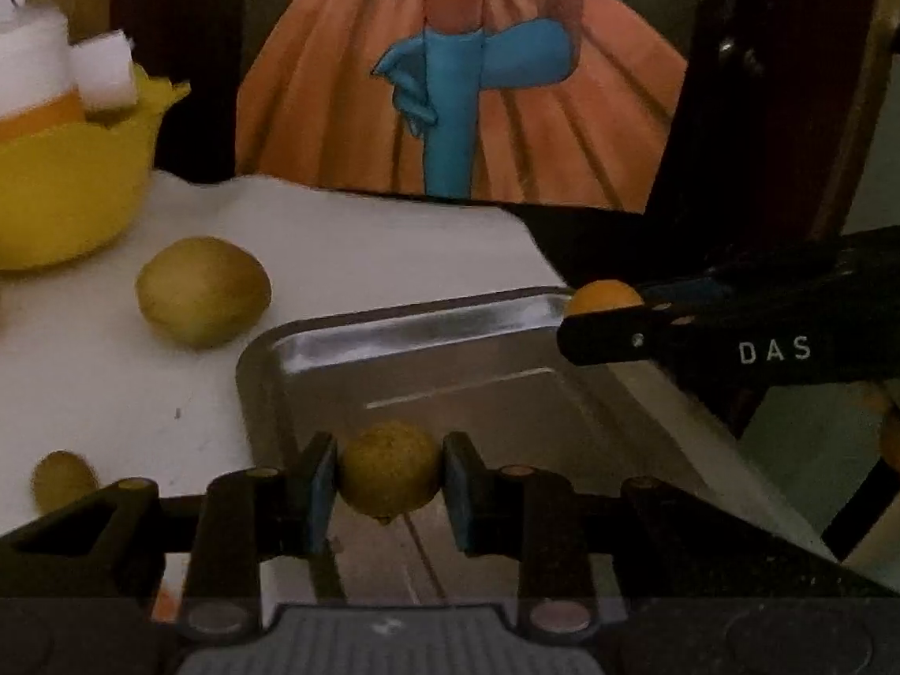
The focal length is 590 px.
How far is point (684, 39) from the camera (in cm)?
68.7
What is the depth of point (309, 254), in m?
0.39
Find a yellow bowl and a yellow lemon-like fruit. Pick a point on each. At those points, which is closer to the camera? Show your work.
Yellow bowl: pixel (48, 197), depth ~ 28.6 cm
Yellow lemon-like fruit: pixel (390, 468), depth ~ 12.7 cm
Depths: 12.7 < 28.6
Closer to the camera: yellow lemon-like fruit
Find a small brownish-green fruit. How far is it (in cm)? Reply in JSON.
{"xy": [65, 479], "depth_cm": 18.2}
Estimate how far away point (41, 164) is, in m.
0.27
